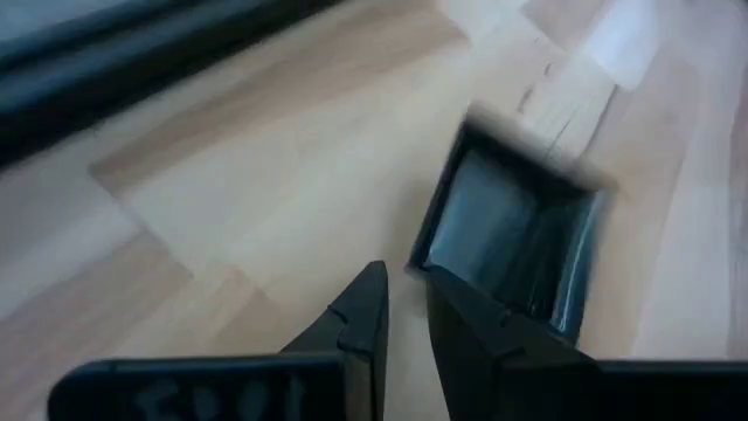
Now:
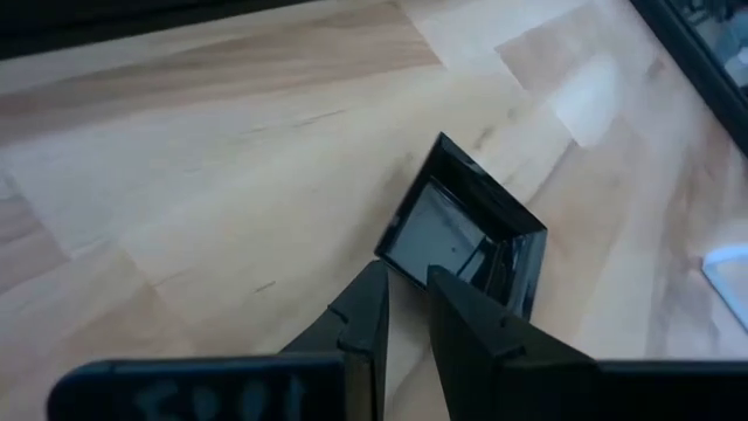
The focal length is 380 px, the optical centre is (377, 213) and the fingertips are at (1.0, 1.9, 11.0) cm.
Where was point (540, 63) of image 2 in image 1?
[568, 13]
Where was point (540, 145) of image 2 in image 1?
[583, 95]
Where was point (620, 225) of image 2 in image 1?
[681, 160]
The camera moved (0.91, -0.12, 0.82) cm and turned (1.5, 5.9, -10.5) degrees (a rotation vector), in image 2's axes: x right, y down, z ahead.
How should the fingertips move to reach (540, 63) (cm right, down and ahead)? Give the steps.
Match in image 1: (568, 13)
Lens distortion: small
Corrected for the turn = (568, 13) rotated by (-1.5, -5.9, 10.5) degrees = (549, 67)
Parallax in x = 549 - 540 = 9 px, too small to triangulate
Depth: about 24.4 cm
Right of the camera: about 10.6 cm
Down from the camera: about -9.7 cm
From the fingertips = (right, down, depth) - fingertips = (10.6, -9.7, 24.4) - (1.0, 1.9, 11.0) = (9.6, -11.6, 13.4) cm
Would closing now pinch that exact spot? no
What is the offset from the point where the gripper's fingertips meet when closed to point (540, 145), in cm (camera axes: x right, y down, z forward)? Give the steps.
Match in image 1: (583, 95)
Lens distortion: small
Corrected for the turn = (583, 95) rotated by (-1.5, -5.9, 10.5) degrees = (550, 145)
Parallax in x = 550 - 540 = 10 px
Pixels from centre = 550 - 377 = 173 px
Depth = (focal length * move right - pixels from centre * move ahead) / parallax = (380 * 0.91 - 173 * 0.82) / 10 = (345.8 - 141.86) / 10 = 203.94 / 10 = 20.4 cm
Right of the camera = (x - centre x) * depth / focal length = (540 - 377) * 20.4 / 380 = 8.8 cm
Down from the camera = (y - centre y) * depth / focal length = (145 - 213) * 20.4 / 380 = -3.7 cm
From the fingertips = (right, down, depth) - fingertips = (8.8, -3.7, 20.4) - (1.0, 1.9, 11.0) = (7.8, -5.6, 9.4) cm
Would closing now pinch that exact spot? no
